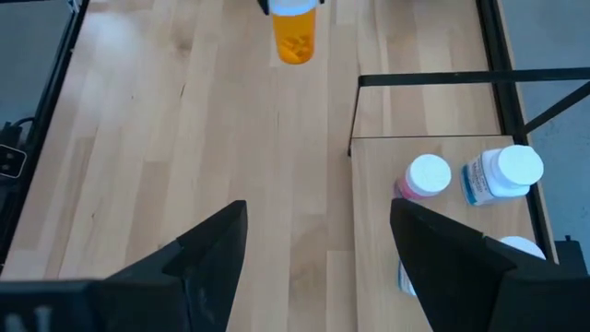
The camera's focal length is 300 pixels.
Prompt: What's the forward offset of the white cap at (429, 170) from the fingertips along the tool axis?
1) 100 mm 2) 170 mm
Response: 2)

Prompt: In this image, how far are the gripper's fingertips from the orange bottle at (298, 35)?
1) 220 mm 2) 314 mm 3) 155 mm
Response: 1)

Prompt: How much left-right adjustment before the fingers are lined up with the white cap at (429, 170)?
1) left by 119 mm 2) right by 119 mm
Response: 2)

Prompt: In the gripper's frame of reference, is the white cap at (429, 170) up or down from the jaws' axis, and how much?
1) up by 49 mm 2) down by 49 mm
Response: 2)

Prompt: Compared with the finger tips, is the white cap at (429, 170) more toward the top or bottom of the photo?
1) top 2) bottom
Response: 1)

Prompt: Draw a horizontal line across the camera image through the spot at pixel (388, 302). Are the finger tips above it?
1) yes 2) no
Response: 1)

